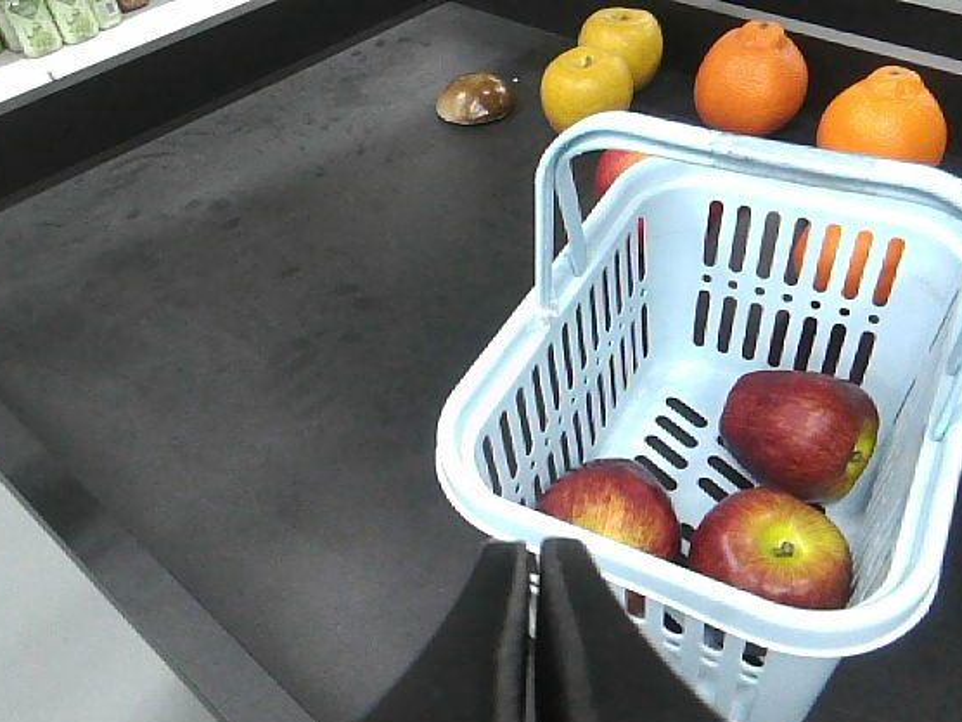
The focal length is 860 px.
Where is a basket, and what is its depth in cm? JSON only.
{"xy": [497, 373], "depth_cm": 38.5}
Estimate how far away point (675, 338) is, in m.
0.555
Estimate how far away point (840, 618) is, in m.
0.284
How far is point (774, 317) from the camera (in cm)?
52.2
